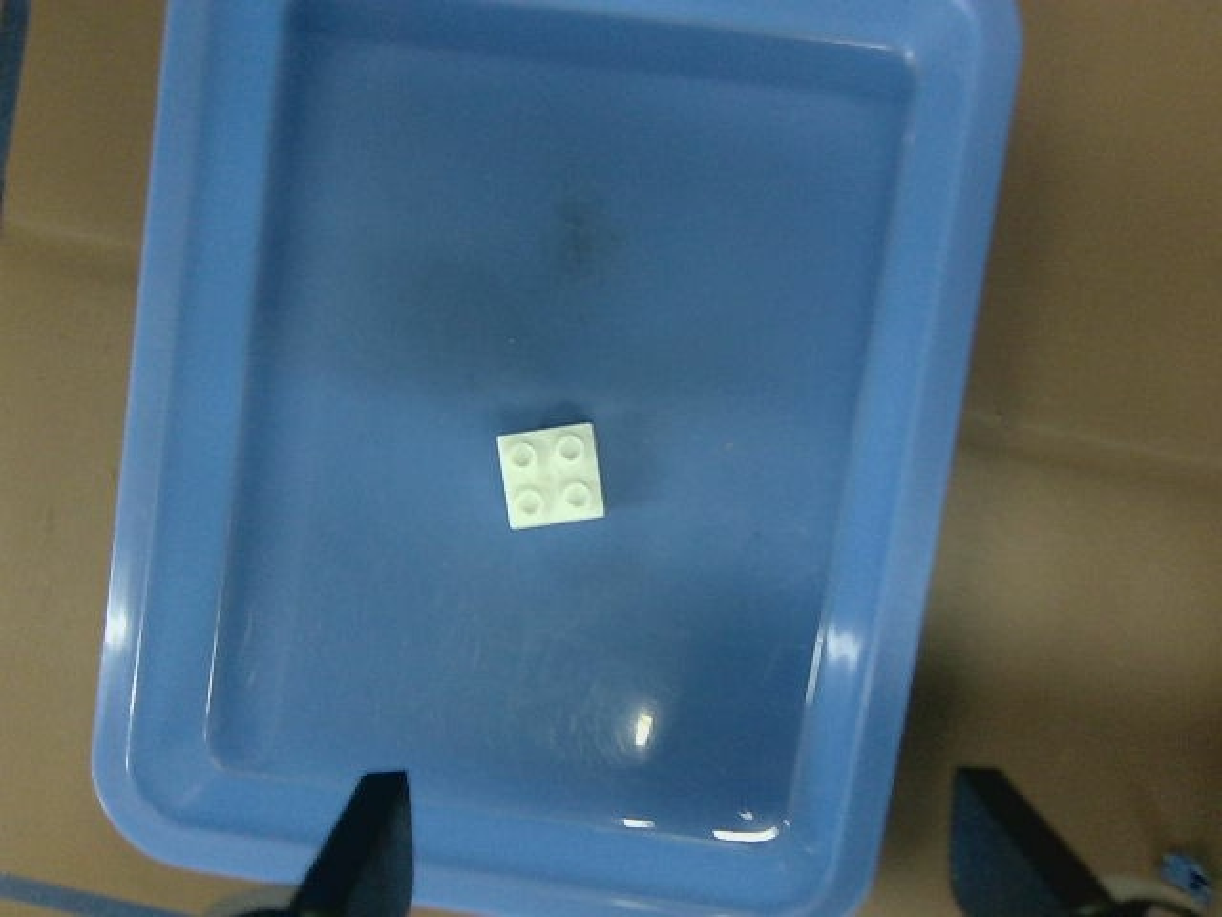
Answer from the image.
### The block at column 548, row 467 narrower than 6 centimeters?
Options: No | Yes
Yes

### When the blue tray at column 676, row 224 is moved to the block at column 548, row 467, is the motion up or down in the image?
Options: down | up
down

